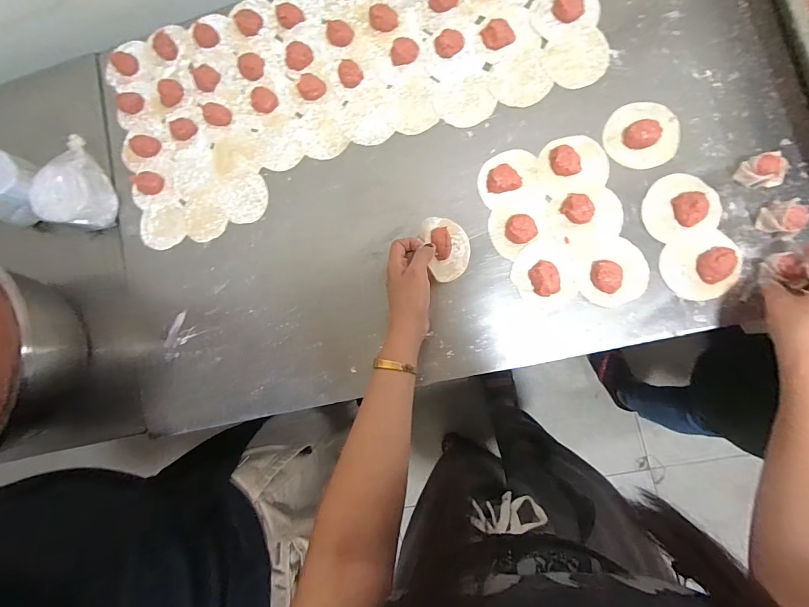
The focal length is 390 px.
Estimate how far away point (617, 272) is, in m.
0.448
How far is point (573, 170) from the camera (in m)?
0.463
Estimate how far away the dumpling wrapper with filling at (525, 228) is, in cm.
47.7
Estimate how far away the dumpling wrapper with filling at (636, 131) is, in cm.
46.6
